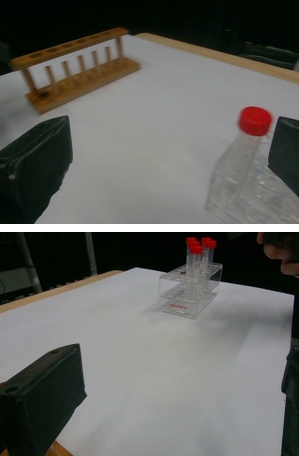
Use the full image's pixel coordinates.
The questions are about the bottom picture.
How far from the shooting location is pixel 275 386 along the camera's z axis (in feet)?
0.76

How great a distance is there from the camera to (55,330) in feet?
1.17

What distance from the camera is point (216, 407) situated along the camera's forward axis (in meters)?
0.21

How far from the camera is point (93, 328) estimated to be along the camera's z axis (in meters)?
0.36

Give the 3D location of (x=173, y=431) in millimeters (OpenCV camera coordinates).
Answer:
(23, 83, 191)

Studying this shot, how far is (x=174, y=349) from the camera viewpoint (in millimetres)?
306

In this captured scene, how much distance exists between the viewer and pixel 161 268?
48.93 inches

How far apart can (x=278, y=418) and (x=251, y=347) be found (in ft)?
0.43

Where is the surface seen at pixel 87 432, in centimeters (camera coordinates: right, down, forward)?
(-5.8, 8.3, 19.4)

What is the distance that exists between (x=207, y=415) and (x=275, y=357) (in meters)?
0.15

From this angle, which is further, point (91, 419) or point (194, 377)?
point (194, 377)

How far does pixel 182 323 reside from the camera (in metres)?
0.37

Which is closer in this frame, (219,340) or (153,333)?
(219,340)

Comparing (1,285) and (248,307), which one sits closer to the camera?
(248,307)

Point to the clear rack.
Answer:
[190, 293]

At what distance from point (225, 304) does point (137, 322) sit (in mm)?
210

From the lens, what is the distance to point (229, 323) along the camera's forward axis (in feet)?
1.21

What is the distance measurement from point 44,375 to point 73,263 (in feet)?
8.82
